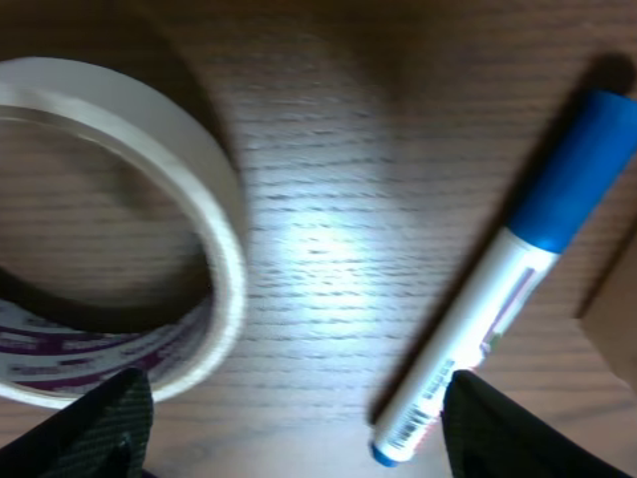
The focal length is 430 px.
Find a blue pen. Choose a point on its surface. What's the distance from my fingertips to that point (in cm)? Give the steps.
Where the fingertips would meet: pixel (289, 392), depth ≈ 9.5 cm
Blue pen: pixel (616, 120), depth ≈ 9.5 cm
Ahead = object depth - fingertip depth = 9.5 - 9.5 = 0.0 cm
Right of the fingertips ≈ 7.2 cm
Down from the fingertips ≈ -6.0 cm
Distance = √(ahead² + right² + down²) = √(0.0² + 7.2² + (-6.0)²) = 9.4 cm
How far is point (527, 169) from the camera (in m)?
0.11
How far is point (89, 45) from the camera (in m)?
0.10
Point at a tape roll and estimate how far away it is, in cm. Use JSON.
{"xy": [32, 360], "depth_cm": 12.2}
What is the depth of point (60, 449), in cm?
6.2
